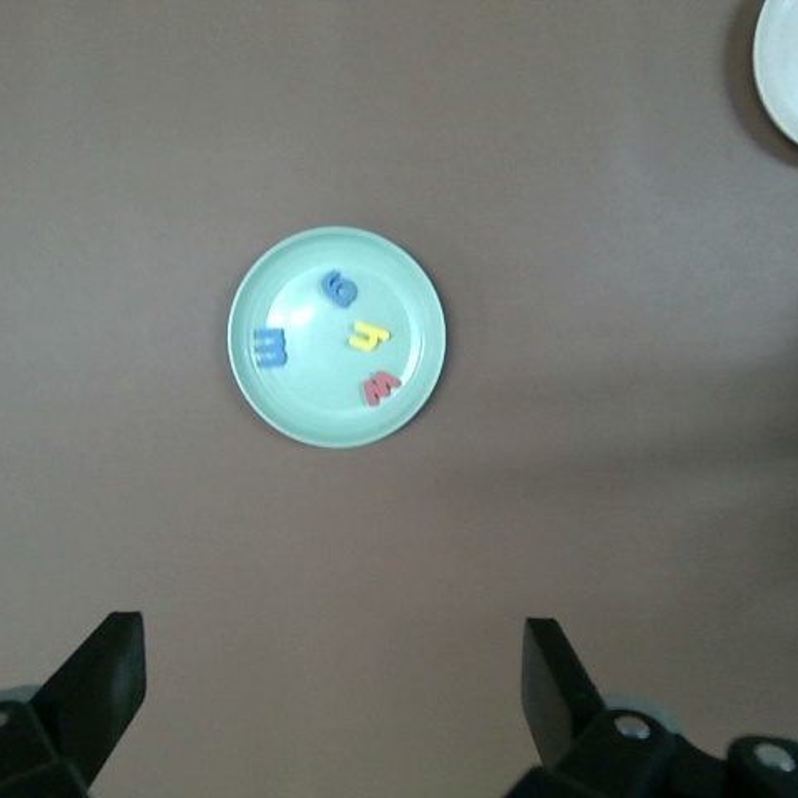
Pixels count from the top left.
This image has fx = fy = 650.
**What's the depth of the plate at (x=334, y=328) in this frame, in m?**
Roughly 0.606 m.

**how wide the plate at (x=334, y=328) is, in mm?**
It's about 198 mm across.

